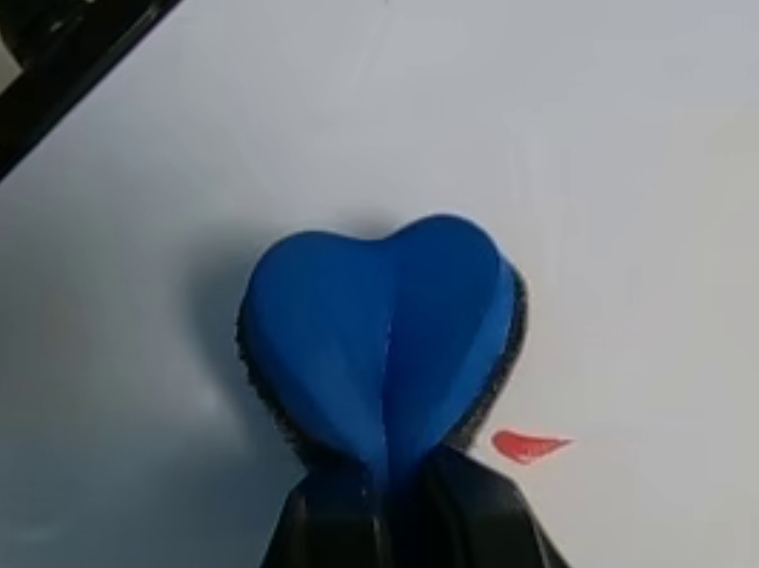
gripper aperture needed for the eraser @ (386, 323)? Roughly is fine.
0.03 meters
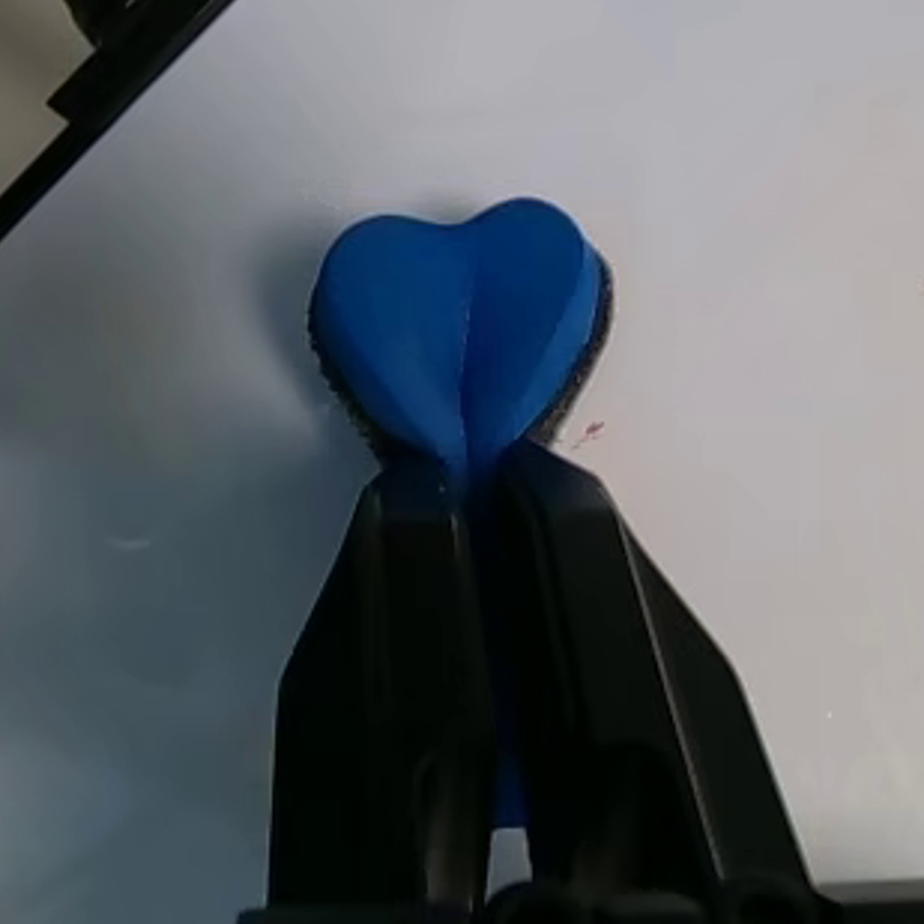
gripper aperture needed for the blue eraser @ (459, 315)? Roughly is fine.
0.04 meters
